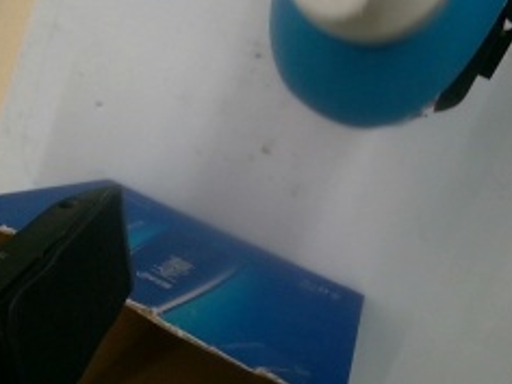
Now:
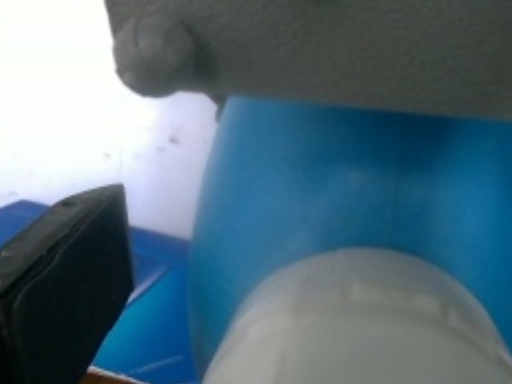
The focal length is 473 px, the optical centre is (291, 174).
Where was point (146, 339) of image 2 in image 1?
[231, 321]
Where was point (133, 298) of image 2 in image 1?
[216, 284]
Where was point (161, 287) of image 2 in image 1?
[239, 281]
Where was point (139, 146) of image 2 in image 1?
[232, 149]
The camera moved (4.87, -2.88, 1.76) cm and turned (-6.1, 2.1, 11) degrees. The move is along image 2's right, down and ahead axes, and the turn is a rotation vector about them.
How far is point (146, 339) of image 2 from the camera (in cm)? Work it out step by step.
In image 1: (231, 321)
Lens distortion: small
Corrected for the turn = (231, 321) rotated by (6.1, -2.1, -11) degrees = (239, 278)
Shift in x = 239 − 146 = 93 px
Pixels from centre = 239 − 291 = -52 px
Depth = (focal length × move right − pixels from centre × move ahead) ÷ shift = (473 × 4.87 − (-52) × 1.76) ÷ 93 = (2303.51 − (-91.52)) ÷ 93 = 2395.03 ÷ 93 = 25.8 cm
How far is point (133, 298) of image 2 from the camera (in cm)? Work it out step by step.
In image 1: (216, 284)
Lens distortion: small
Corrected for the turn = (216, 284) rotated by (6.1, -2.1, -11) degrees = (217, 246)
Shift in x = 217 − 133 = 84 px
Pixels from centre = 217 − 291 = -74 px
Depth = (focal length × move right − pixels from centre × move ahead) ÷ shift = (473 × 4.87 − (-74) × 1.76) ÷ 84 = (2303.51 − (-130.24)) ÷ 84 = 2433.75 ÷ 84 = 29.0 cm
